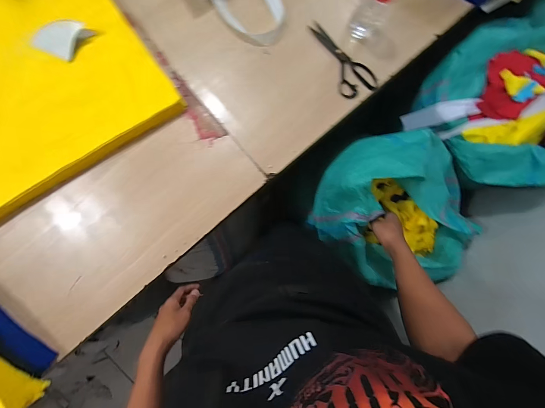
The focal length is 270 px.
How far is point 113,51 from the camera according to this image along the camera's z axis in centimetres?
57.1

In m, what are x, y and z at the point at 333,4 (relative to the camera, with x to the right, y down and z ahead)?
(0.152, -0.496, 0.673)

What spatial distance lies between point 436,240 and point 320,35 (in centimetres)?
65.5

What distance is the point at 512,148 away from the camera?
713mm

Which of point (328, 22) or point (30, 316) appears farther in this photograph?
point (328, 22)

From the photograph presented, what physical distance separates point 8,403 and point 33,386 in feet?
0.123

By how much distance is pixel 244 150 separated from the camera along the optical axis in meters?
0.648

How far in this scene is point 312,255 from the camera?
1043 millimetres

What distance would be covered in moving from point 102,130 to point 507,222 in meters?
1.144

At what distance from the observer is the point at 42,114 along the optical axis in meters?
0.568

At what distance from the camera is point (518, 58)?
709 mm

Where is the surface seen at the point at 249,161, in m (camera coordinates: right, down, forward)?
(-0.054, -0.100, 0.640)

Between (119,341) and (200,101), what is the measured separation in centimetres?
123.2

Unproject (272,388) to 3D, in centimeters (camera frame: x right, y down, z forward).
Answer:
(0.0, 17.4, 25.4)

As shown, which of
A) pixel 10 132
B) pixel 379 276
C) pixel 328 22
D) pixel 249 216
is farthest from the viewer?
pixel 249 216

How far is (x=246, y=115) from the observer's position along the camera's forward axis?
661mm

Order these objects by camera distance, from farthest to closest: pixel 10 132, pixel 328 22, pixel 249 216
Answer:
pixel 249 216 > pixel 328 22 > pixel 10 132

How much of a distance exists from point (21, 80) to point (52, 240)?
33.4 cm

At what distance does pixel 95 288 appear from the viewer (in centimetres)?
58.9

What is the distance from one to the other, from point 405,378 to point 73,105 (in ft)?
2.418

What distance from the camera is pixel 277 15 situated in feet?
2.121

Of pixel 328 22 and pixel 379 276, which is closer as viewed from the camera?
pixel 328 22

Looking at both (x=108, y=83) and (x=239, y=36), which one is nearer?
(x=108, y=83)
